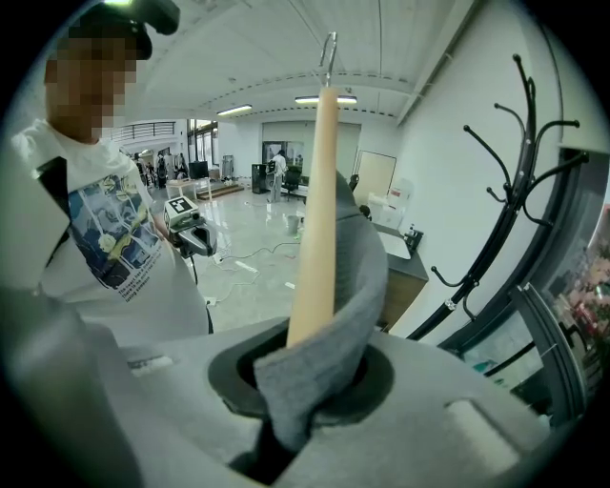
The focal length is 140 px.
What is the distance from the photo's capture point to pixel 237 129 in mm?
4541

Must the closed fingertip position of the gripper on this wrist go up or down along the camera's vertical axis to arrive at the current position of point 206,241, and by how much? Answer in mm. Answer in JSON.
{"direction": "up", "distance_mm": 61}

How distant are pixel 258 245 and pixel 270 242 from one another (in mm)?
200

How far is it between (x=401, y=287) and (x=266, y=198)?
4.368 m

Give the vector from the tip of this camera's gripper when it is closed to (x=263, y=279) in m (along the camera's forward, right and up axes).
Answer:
(1.572, -0.516, -0.372)

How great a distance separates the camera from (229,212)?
3.283m

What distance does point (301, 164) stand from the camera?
4.576 metres

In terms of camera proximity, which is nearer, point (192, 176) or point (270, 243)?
point (270, 243)

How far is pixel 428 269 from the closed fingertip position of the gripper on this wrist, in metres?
1.176

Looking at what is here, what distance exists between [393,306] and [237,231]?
2642mm

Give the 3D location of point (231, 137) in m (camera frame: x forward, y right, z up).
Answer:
(4.759, -3.138, 4.458)

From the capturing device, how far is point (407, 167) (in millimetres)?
2041

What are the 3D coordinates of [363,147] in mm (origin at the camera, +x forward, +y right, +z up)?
(3461, 1613, 2766)

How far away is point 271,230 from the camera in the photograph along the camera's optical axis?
271.7 cm

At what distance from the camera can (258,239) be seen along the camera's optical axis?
2.396 m

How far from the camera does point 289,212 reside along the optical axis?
358.5cm

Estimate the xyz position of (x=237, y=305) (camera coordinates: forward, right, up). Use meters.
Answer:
(1.334, -0.708, -0.625)

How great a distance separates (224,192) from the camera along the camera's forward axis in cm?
442.9

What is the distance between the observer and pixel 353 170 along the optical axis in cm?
396.1

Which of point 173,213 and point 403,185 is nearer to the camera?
point 173,213

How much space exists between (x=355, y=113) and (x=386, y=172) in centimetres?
188.1

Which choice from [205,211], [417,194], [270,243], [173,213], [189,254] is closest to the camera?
[173,213]

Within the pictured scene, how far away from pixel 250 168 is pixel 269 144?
3.870 feet

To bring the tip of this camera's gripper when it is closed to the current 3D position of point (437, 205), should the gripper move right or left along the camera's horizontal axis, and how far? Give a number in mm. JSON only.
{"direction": "right", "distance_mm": 1087}

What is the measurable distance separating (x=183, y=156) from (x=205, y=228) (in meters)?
7.910

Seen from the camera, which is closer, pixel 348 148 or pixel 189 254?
pixel 189 254

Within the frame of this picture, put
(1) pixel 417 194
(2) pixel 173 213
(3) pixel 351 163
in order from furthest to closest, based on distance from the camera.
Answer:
(3) pixel 351 163, (1) pixel 417 194, (2) pixel 173 213
